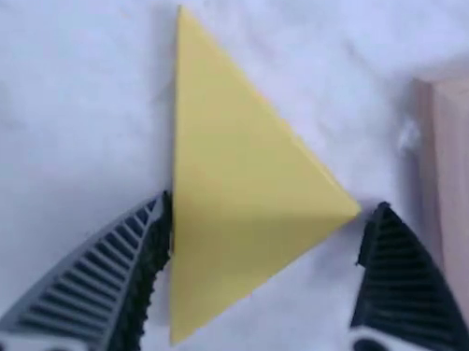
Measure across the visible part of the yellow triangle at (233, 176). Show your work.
Real size ≈ 4.2 cm
Edges: (173, 175), (333, 180)
Apparent size = √((333 - 173)² + (180 - 175)²) = 160 px
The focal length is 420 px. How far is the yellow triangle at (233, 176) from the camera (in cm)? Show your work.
Distance = focal length · real size / apparent size = 420 · 4.2 / 160 = 11.0 cm
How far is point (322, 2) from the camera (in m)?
0.100
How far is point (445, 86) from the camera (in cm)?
9.8
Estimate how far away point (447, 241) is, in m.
0.110
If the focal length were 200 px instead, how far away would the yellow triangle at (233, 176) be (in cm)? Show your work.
Distance = focal length · real size / apparent size = 200 · 4.2 / 160 = 5.2 cm
